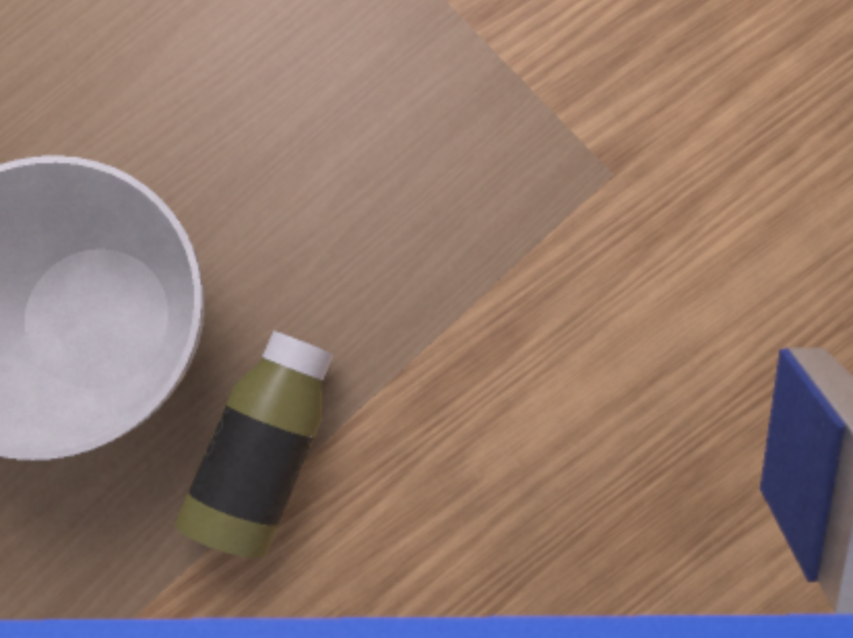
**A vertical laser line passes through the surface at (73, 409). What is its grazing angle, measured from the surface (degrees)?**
36

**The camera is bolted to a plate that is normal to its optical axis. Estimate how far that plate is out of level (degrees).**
6

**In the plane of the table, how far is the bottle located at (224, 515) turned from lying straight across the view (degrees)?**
68

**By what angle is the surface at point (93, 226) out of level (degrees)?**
52

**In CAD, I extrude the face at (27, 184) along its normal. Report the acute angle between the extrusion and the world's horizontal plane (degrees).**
17

